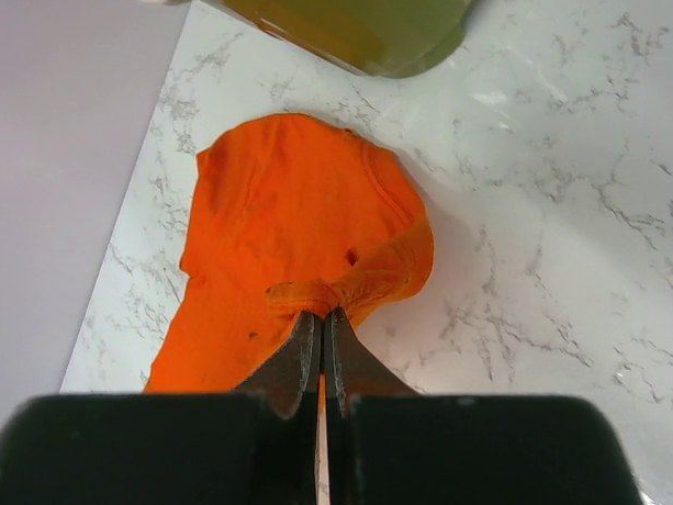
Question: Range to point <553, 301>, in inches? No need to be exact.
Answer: 9 in from the camera.

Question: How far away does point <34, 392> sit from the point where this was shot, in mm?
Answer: Approximately 827 mm.

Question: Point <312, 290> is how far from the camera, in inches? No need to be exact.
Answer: I'd estimate 6 in.

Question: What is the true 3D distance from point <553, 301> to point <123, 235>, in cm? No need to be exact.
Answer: It's about 60 cm.

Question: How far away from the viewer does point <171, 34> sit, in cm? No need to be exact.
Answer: It's 52 cm away.

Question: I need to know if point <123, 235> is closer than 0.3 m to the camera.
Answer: no

